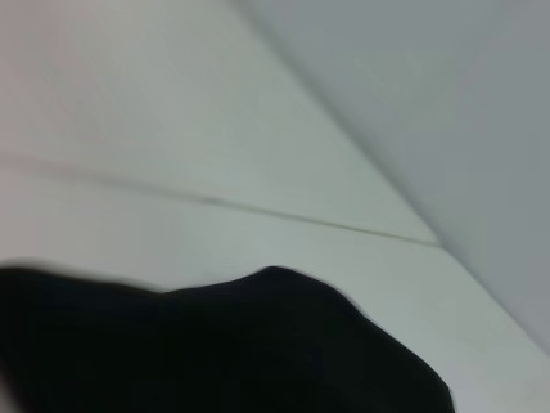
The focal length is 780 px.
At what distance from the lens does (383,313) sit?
24.70 inches

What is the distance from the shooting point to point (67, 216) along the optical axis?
412 mm

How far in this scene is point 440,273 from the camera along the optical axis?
0.826m

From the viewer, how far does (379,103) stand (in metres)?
1.021

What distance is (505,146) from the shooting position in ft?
3.016

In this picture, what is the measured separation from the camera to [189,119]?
0.634 metres

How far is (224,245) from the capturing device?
1.688 feet

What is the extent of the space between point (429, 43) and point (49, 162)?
66.6 cm

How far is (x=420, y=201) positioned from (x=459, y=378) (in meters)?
0.366

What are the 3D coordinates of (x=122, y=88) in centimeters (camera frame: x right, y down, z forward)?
(-11.2, -8.7, 58.3)

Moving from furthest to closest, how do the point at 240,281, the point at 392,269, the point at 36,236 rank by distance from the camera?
the point at 392,269 → the point at 240,281 → the point at 36,236

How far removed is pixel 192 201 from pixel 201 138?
10.6 centimetres

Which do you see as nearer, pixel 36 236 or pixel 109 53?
pixel 36 236

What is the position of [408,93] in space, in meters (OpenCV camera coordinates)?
(0.171, -0.146, 1.000)

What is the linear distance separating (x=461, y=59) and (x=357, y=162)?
193mm

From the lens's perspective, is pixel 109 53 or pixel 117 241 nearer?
pixel 117 241

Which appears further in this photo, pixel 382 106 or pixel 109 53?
pixel 382 106

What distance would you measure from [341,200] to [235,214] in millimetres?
225

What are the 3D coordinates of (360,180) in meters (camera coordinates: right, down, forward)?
(0.095, -0.029, 0.869)

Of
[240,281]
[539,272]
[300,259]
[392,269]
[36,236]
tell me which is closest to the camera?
[36,236]

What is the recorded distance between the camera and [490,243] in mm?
915

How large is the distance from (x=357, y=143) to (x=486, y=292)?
24.6 cm

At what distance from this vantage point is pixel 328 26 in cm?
108.2
